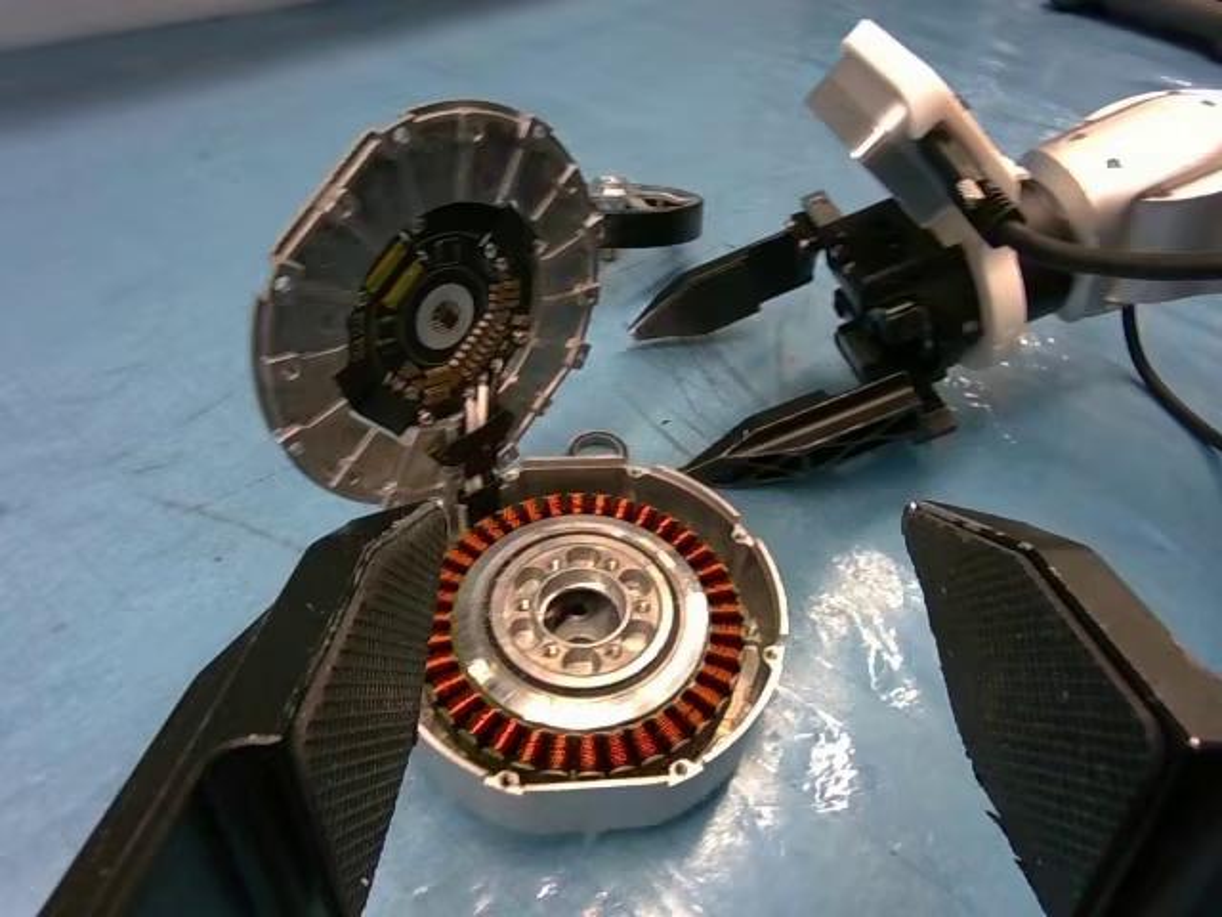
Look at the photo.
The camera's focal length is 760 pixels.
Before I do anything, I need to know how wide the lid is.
3.2in.
